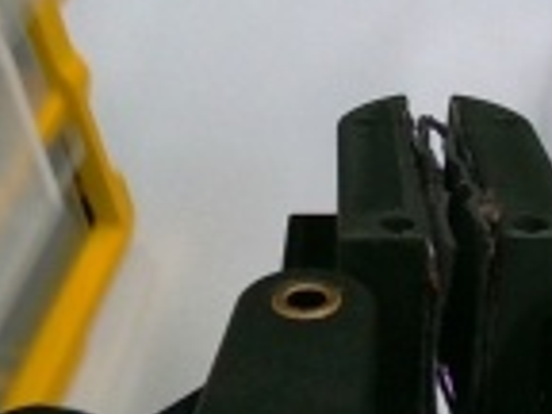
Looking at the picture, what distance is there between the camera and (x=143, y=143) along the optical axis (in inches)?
20.35

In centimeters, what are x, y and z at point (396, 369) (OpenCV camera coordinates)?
(1.2, 1.5, 7.9)

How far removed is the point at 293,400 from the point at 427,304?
2.1 cm

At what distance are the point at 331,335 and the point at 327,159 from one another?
43.1 cm

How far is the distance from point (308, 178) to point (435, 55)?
13.5 cm

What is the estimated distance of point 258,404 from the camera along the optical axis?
0.062 meters

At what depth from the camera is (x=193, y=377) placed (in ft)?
1.361

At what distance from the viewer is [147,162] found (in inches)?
19.99

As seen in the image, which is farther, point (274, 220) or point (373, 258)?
point (274, 220)

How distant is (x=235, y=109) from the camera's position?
530mm

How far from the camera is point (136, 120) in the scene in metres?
0.530

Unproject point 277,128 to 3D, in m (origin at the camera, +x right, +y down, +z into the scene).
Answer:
(0.002, -0.049, 0.516)

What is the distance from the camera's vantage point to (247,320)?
0.071 m

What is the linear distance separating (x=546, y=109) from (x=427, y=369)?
0.463 m

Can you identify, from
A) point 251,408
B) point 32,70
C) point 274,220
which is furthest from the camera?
point 274,220

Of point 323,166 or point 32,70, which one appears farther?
point 323,166

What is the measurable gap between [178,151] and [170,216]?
0.167ft

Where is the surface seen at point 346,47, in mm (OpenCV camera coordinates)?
(49, -108, 559)

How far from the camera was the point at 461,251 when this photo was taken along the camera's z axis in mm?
83

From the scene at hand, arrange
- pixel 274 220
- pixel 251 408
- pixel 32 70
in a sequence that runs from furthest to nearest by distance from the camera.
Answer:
pixel 274 220 > pixel 32 70 > pixel 251 408

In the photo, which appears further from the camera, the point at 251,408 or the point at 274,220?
the point at 274,220

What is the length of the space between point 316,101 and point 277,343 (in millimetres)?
469

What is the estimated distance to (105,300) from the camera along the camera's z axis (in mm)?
446
